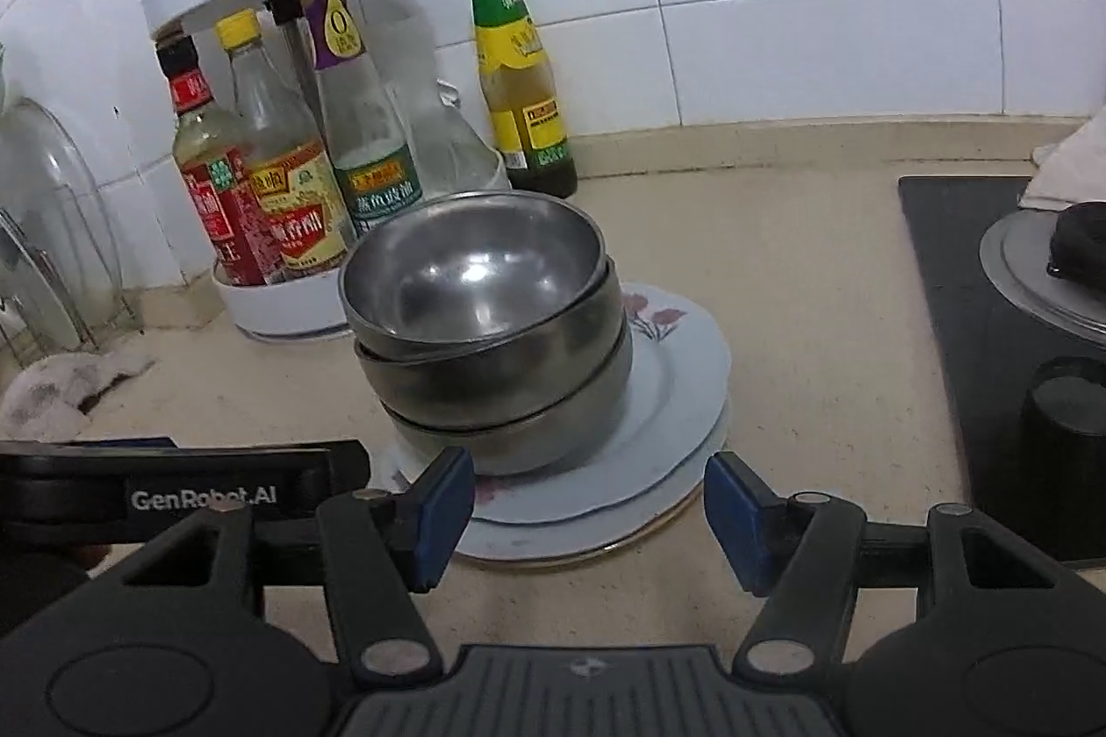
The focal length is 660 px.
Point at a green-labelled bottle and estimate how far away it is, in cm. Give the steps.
Pixel: (525, 81)
Edge pixels: (480, 77), (549, 60)
Size in the image = √((549 − 480)² + (77 − 60)²) = 71 px
Physical size ≈ 6.6 cm
Depth = focal length × physical size ÷ size in the image = 660 × 6.6 ÷ 71 = 61.4 cm
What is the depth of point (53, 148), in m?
0.471
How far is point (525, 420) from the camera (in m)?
0.250
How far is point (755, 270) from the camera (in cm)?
45.8
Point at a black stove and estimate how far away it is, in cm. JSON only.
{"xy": [1021, 405], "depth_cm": 27.6}
